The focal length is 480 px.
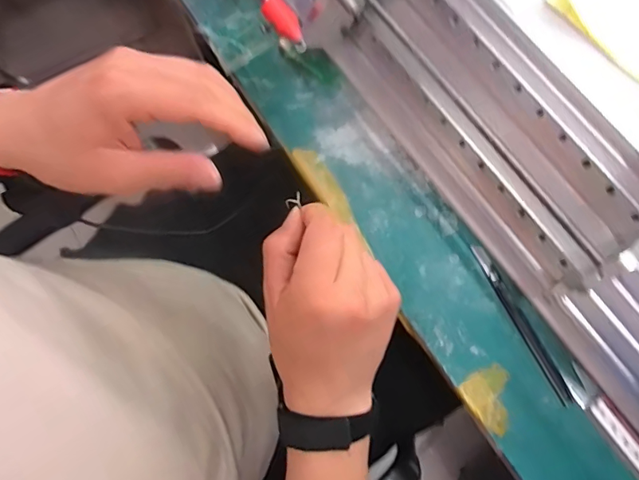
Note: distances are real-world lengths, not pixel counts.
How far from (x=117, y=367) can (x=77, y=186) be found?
0.401 ft

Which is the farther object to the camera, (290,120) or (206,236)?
(206,236)

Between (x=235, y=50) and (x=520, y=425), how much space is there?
465mm

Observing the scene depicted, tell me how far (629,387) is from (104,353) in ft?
1.324

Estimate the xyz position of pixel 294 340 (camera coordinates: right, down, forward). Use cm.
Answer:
(-1.5, 6.1, 29.5)

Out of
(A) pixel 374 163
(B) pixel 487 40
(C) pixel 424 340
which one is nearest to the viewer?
(B) pixel 487 40

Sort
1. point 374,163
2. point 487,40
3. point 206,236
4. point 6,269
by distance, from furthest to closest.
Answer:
point 206,236
point 374,163
point 487,40
point 6,269

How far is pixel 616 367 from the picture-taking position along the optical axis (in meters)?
0.394

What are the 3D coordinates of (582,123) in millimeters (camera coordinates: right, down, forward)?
(197, -87, 360)

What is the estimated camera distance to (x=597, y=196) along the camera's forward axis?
13.58 inches

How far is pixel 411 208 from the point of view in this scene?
460 mm

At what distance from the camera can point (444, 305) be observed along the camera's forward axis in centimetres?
44.2

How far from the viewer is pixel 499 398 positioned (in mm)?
423

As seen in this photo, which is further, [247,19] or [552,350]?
[247,19]

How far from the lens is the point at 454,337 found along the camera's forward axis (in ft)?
1.426

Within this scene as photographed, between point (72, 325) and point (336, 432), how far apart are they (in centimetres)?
18.9

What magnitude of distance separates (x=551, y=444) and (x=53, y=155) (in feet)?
1.463

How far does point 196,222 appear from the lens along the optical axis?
61.0cm

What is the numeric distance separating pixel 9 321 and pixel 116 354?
6.8 centimetres

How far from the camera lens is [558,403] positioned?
1.391 ft

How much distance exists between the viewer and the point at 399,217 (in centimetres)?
46.0

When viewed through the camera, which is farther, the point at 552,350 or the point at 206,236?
the point at 206,236

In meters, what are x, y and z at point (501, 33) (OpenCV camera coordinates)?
(0.143, -0.162, 0.379)
